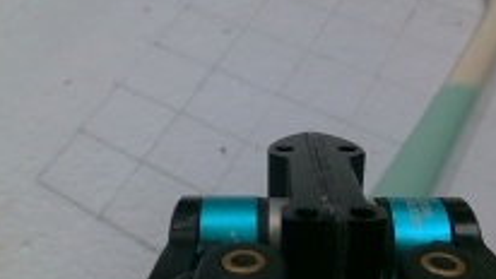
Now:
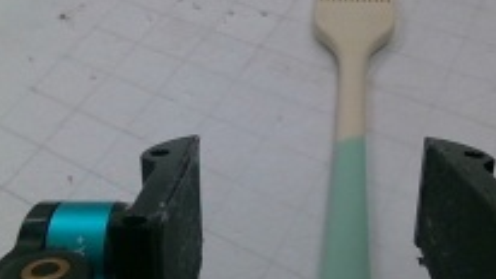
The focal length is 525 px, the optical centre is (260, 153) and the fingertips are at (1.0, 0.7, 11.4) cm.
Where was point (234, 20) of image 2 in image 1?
out of view
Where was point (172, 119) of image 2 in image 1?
[333, 80]
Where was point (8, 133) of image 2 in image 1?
[136, 96]
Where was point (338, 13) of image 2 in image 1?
out of view
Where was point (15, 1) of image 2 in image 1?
out of view
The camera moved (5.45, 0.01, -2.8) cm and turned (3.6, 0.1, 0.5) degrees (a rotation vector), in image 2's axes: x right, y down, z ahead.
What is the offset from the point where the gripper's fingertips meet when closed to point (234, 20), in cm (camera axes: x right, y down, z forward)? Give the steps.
Same point in image 1: out of view, so can't triangulate
Depth by eye ~ 22.1 cm
Right of the camera = (x - centre x) * depth / focal length = (234 - 260) * 22.1 / 525 = -1.1 cm
Down from the camera = (y - centre y) * depth / focal length = (20 - 153) * 22.1 / 525 = -5.6 cm
Offset = (right, down, depth) - fingertips = (-1.1, -5.6, 22.1) - (1.0, 0.7, 11.4) = (-2.1, -6.3, 10.7) cm
Between the fingers? no
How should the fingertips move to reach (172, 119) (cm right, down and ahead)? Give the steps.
Same point in image 1: (333, 80)
Lens distortion: small
With the camera's turn undone = (333, 80) rotated by (-3.6, -0.1, -0.5) degrees = (331, 113)
Parallax in x = 331 - 172 = 159 px
Pixels from centre = 331 - 260 = 71 px
Depth = (focal length * move right - pixels from centre * move ahead) / parallax = (525 * 5.45 - 71 * (-2.8)) / 159 = (2861.25 - (-198.8)) / 159 = 3060.05 / 159 = 19.2 cm
Right of the camera = (x - centre x) * depth / focal length = (172 - 260) * 19.2 / 525 = -3.2 cm
Down from the camera = (y - centre y) * depth / focal length = (119 - 153) * 19.2 / 525 = -1.2 cm
Offset = (right, down, depth) - fingertips = (-3.2, -1.2, 19.2) - (1.0, 0.7, 11.4) = (-4.2, -1.9, 7.8) cm
Between the fingers? no
